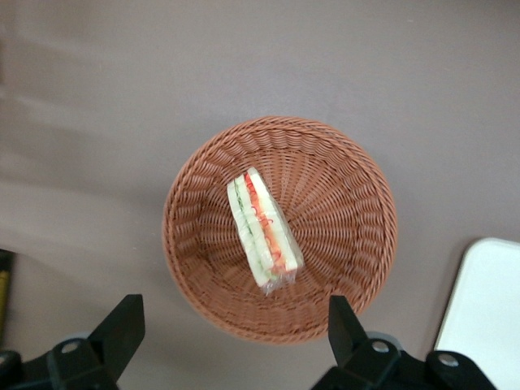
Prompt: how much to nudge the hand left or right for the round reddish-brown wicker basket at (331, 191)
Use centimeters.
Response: Right by 10.6 cm.

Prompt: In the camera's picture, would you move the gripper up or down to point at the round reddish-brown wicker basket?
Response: Up.

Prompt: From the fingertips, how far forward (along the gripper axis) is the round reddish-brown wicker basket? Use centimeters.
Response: 26.6 cm.

